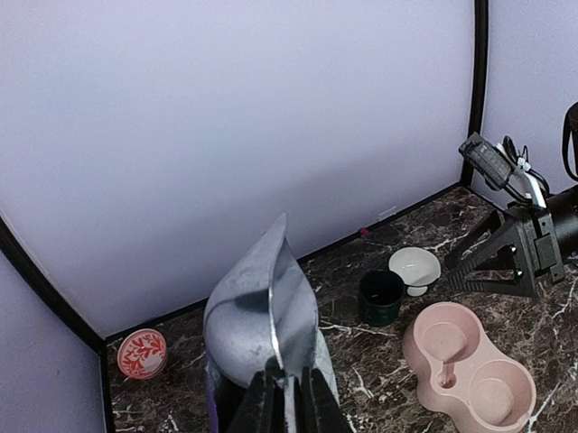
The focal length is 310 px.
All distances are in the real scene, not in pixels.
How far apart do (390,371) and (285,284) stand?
0.49 meters

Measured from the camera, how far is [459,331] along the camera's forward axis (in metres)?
0.51

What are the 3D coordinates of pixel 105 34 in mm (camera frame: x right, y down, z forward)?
(-272, -282, 366)

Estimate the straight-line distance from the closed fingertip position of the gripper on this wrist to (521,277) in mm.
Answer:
222

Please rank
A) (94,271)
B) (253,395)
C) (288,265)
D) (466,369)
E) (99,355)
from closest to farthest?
(253,395), (288,265), (466,369), (94,271), (99,355)

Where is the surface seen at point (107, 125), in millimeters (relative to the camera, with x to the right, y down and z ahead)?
(-290, -152, 442)

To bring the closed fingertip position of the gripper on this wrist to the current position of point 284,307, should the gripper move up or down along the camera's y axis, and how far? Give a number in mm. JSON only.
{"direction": "up", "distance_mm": 22}

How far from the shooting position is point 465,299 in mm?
570

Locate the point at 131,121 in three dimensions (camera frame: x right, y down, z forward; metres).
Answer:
(-0.250, -0.160, 0.457)

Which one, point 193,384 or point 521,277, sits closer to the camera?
point 521,277

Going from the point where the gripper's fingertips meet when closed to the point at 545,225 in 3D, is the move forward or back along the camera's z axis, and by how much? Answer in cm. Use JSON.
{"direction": "forward", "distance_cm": 9.1}

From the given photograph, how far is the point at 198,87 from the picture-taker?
47.5 centimetres

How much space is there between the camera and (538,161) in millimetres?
636

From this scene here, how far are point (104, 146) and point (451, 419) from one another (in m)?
0.75

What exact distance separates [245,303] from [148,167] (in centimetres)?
47.8

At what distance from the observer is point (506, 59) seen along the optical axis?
610mm

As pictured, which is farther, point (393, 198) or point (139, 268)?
point (393, 198)

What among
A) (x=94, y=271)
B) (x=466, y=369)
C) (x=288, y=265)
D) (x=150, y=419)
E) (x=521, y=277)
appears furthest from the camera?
(x=94, y=271)

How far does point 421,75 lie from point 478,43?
25.3 cm

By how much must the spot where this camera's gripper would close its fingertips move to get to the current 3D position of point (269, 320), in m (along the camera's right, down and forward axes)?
(-0.007, -0.020, 0.005)

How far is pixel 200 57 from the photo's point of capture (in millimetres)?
450

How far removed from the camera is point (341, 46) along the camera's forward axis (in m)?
0.54

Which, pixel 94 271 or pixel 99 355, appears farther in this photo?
pixel 99 355

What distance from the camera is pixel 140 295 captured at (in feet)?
2.09

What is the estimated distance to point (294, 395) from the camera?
0.244ft

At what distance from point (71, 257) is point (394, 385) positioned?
0.66 meters

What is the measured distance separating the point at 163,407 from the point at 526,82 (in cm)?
113.3
